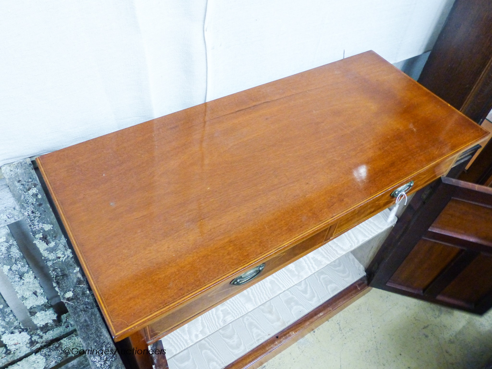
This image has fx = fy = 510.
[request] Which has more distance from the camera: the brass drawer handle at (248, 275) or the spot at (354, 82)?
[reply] The spot at (354, 82)
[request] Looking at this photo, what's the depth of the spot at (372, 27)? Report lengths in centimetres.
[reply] Approx. 174.9 centimetres
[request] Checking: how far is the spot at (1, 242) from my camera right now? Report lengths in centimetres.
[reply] Approx. 132.0 centimetres
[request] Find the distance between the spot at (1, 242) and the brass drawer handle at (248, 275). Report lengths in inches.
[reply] Approx. 25.4 inches
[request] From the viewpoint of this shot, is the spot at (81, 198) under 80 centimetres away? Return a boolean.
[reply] False
